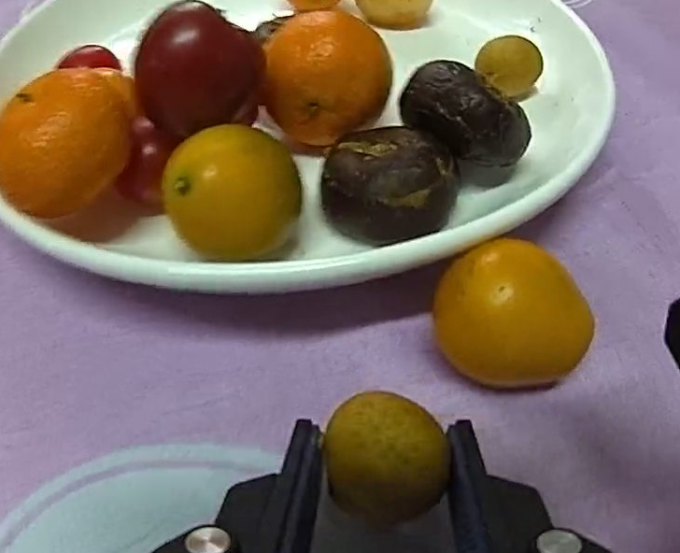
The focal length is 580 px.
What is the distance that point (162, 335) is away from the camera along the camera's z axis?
0.158 meters

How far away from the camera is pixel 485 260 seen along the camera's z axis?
0.447ft

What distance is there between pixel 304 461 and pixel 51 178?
9.7 centimetres

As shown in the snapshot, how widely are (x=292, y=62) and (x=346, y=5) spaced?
0.118m

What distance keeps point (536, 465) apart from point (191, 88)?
0.438 feet

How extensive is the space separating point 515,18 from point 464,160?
126 mm

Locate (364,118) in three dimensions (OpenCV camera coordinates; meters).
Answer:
(0.008, -0.051, 0.181)

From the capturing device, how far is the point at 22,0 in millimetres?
297

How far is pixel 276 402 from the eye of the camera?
14.7 cm

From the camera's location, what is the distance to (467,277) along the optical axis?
136 millimetres

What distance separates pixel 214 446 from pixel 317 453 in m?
0.041

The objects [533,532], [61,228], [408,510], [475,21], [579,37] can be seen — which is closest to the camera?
[533,532]

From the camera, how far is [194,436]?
14.0 cm

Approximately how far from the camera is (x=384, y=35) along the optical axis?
0.254 meters

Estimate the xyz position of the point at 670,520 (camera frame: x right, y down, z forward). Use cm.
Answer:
(8.5, 6.3, 12.1)

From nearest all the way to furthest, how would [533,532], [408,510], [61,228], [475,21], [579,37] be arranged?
[533,532]
[408,510]
[61,228]
[579,37]
[475,21]

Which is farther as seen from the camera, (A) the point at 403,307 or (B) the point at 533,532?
(A) the point at 403,307

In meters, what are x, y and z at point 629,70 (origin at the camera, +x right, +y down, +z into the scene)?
(0.137, -0.100, 0.238)

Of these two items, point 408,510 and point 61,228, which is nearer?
point 408,510

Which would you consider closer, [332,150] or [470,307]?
[470,307]

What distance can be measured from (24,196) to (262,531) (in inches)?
4.28

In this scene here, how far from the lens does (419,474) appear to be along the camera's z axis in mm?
105

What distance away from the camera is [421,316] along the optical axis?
0.533 feet
